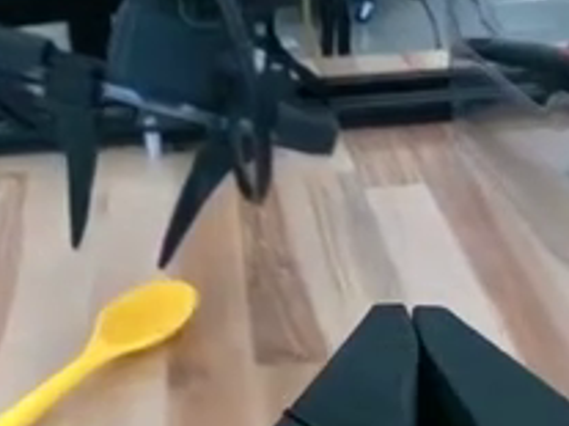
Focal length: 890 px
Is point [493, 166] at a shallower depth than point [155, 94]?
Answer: No
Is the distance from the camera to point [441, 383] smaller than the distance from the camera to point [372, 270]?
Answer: Yes
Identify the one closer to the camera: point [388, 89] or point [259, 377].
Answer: Point [259, 377]
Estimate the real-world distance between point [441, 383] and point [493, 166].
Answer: ~559 millimeters
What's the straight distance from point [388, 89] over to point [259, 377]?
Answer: ~374 millimeters
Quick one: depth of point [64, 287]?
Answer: ~524 millimeters
